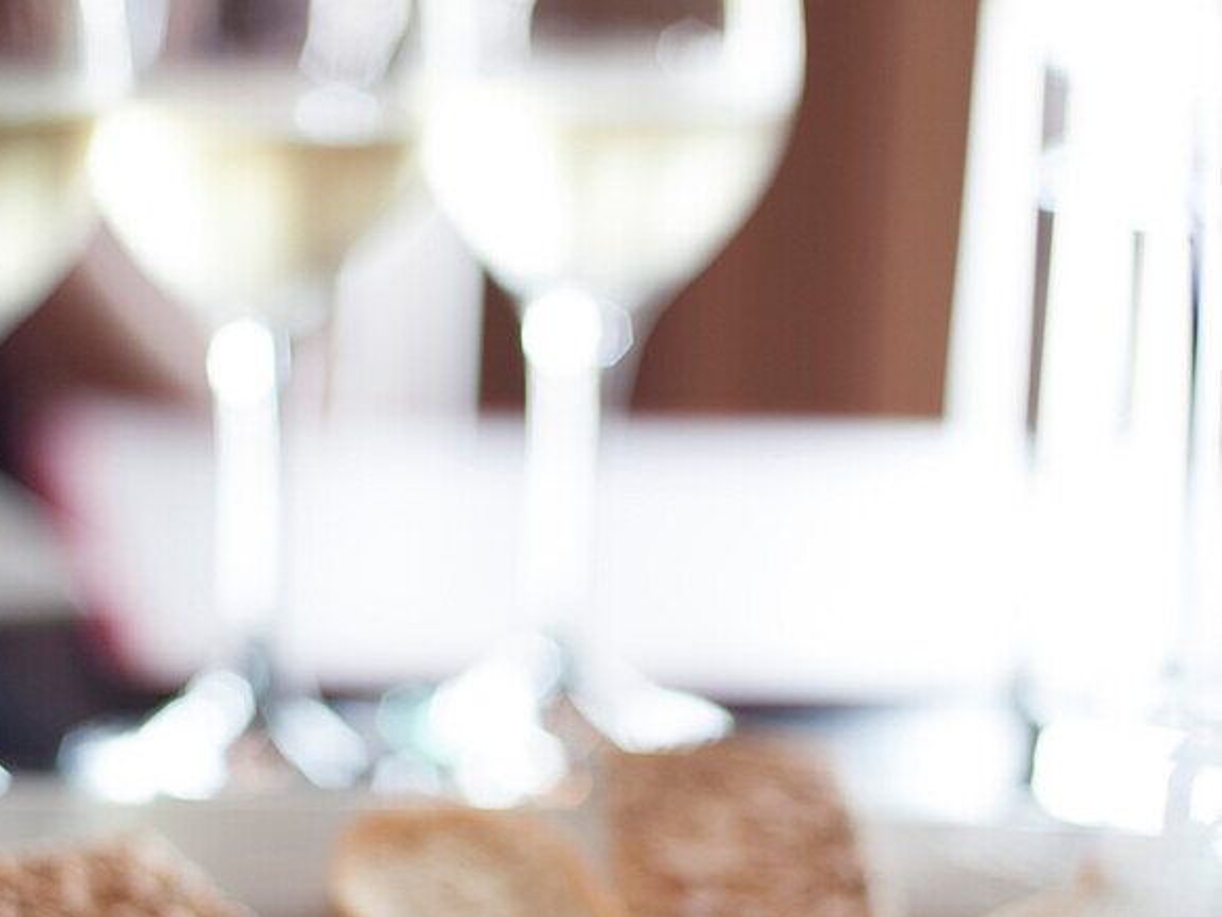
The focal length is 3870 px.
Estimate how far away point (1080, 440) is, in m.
0.755
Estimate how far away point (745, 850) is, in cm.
67.0
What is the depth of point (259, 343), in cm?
79.8
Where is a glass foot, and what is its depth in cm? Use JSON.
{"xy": [528, 726], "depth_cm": 77.9}
